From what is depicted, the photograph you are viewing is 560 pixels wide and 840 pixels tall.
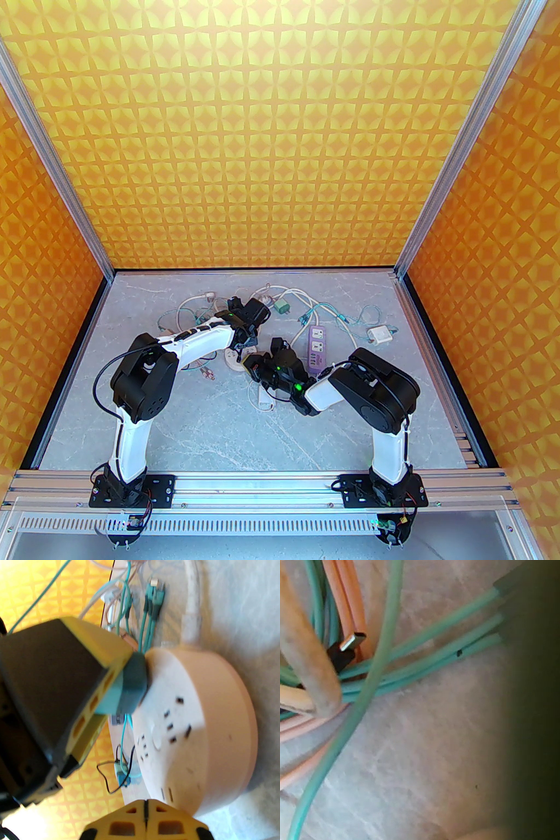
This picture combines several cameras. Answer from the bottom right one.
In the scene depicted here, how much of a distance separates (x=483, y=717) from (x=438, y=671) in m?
0.021

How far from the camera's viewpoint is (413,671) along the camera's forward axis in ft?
0.460

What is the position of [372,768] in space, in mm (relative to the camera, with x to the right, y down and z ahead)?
(-17, 24, 151)

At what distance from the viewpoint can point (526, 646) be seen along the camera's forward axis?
0.451 feet

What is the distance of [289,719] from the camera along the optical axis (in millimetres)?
154

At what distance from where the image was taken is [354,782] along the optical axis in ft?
0.503

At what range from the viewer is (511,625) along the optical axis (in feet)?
0.446

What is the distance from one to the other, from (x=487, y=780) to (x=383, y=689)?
45 mm

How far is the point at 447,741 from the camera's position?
0.145 m

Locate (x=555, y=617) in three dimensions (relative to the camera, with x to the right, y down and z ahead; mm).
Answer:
(43, -26, 135)

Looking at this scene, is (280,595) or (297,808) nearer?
(280,595)

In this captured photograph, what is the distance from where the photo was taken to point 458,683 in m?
0.143

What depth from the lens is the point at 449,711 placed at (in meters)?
0.144

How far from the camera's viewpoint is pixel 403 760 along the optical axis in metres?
0.149

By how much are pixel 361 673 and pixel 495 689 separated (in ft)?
0.145

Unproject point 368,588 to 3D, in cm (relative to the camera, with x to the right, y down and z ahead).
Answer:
(-1.9, -3.8, 15.1)

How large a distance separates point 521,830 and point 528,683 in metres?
0.048

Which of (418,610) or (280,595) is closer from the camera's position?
(280,595)

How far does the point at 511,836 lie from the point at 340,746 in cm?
6.5

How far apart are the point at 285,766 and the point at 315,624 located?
54mm
